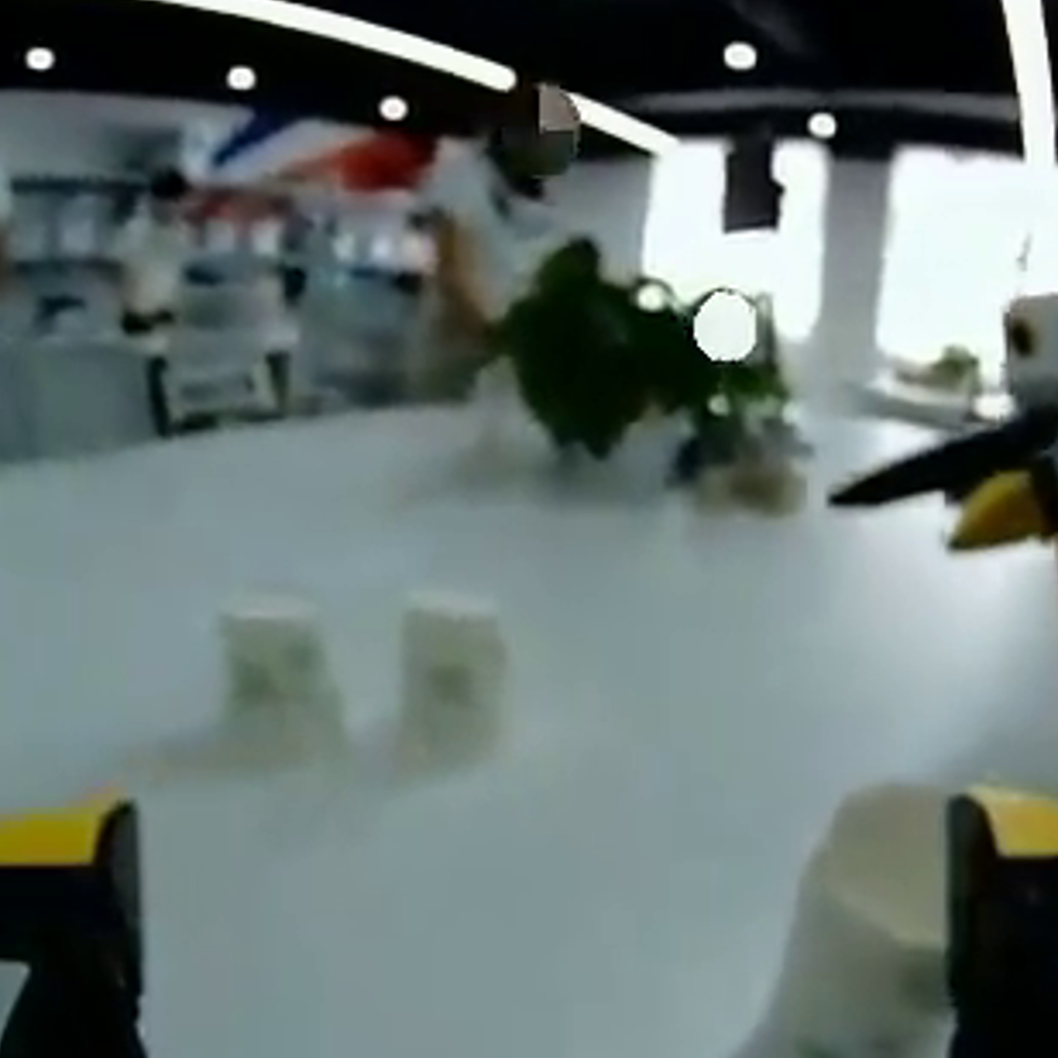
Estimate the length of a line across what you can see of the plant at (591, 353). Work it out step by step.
True size ≈ 32.8 cm
Edge pixels: (511, 310), (735, 431)
Size in the image = √((735 - 511)² + (431 - 310)²) = 255 px
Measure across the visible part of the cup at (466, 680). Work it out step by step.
True size ≈ 5.4 cm
Edge pixels: (403, 680), (506, 680)
Size in the image = 506 - 403 = 103 px
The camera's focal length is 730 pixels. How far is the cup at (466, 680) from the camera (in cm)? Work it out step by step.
Distance from the camera = focal length × true size / size in the image = 730 × 5.4 / 103 = 38.3 cm
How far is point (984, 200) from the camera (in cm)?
412.2
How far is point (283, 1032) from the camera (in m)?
0.198
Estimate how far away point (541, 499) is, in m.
0.889
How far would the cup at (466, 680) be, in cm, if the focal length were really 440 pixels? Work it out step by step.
Distance from the camera = focal length × true size / size in the image = 440 × 5.4 / 103 = 23.1 cm
